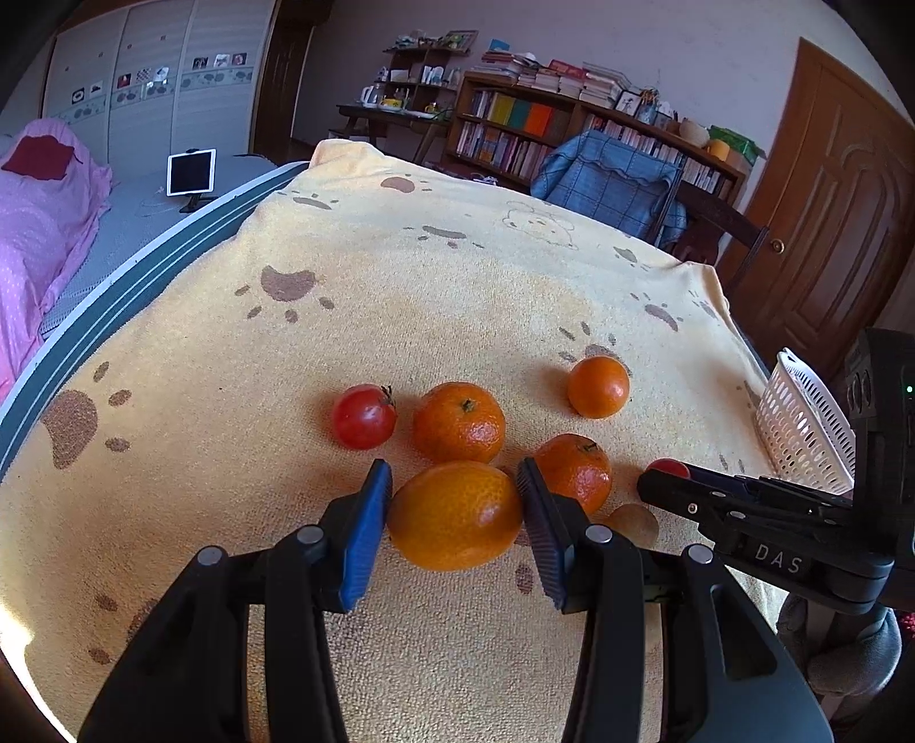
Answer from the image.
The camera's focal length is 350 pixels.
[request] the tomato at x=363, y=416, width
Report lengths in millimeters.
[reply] 28 millimeters.
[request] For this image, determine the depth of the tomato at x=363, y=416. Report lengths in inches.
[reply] 5.5 inches.
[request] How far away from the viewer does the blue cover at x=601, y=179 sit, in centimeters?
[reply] 115.8 centimeters.
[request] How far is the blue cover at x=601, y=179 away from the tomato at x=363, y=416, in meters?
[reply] 1.443 meters.
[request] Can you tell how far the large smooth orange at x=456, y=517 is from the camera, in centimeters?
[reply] 9.7 centimeters.
